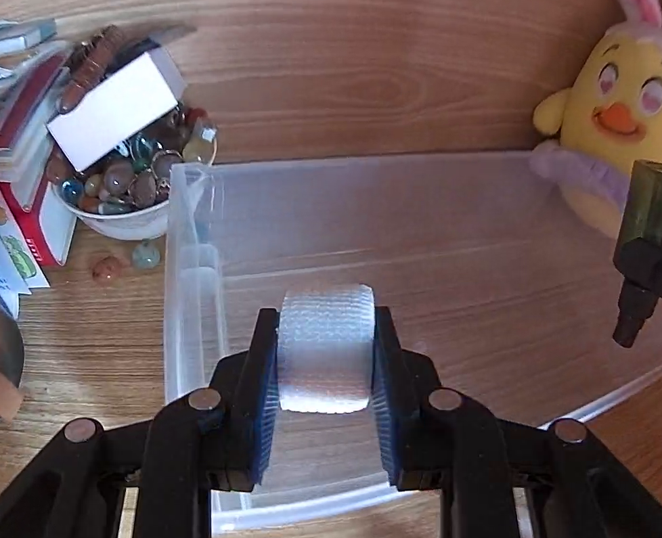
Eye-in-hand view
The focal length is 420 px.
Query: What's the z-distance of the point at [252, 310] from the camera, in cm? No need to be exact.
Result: 24
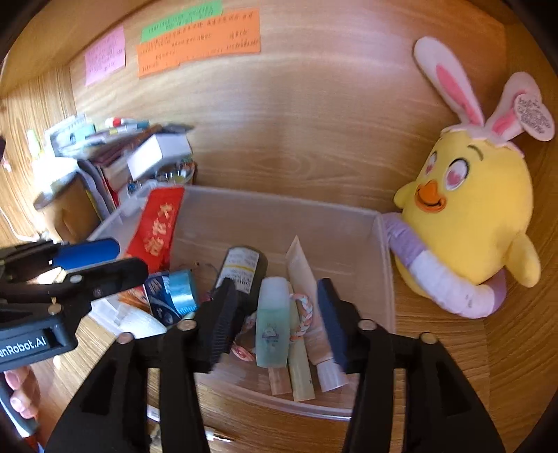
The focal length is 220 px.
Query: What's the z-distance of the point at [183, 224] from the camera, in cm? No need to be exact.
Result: 25
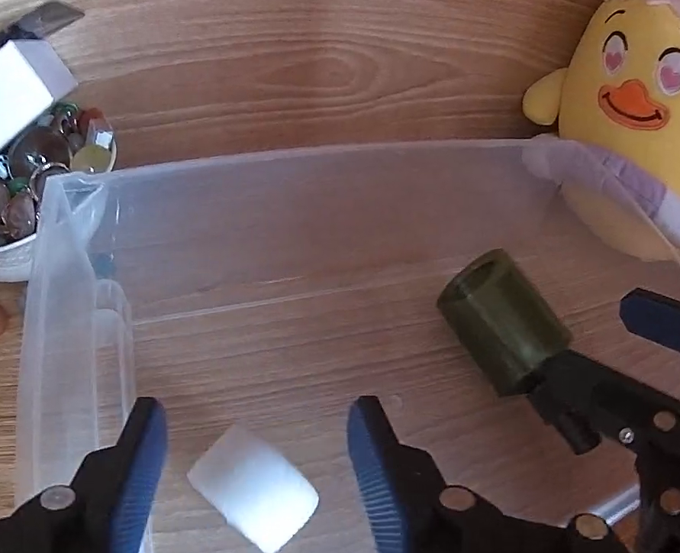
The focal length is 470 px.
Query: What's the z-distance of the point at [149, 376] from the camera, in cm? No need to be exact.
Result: 18
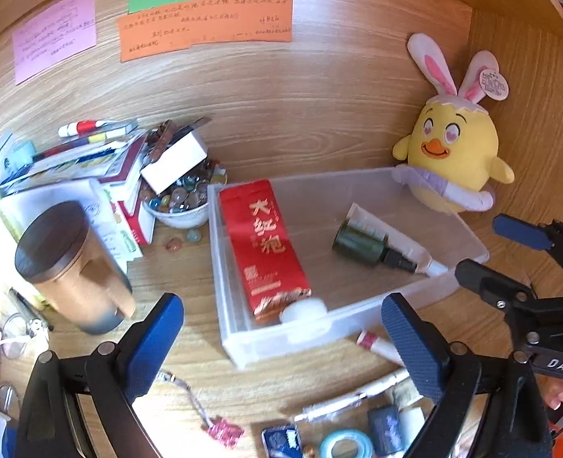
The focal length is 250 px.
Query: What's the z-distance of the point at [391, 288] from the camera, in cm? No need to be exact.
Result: 25
